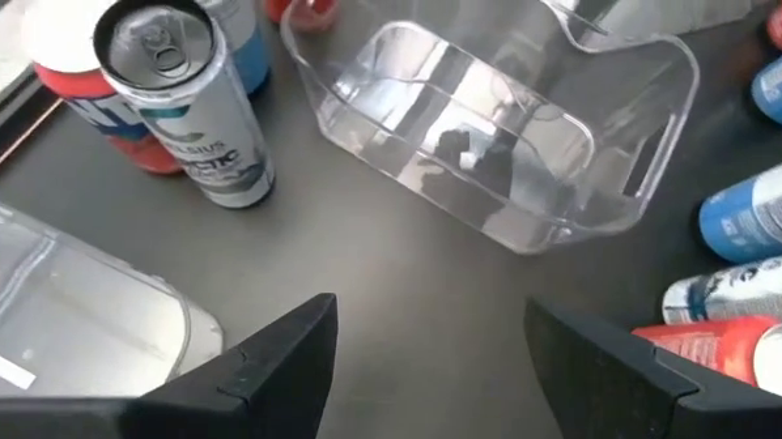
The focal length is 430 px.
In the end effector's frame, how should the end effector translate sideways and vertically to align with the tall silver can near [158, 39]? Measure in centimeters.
left 12.3; up 7.6
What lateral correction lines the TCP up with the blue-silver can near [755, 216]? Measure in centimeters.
right 26.4
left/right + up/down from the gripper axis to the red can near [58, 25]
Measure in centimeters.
left 19.5; up 8.7
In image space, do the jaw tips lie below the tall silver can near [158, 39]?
yes
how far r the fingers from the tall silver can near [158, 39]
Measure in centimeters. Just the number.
18.8
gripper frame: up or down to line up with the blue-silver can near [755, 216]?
down
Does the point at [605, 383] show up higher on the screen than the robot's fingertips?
no
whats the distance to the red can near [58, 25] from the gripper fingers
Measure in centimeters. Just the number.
26.4
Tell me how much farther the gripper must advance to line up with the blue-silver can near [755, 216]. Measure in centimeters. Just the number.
21.6
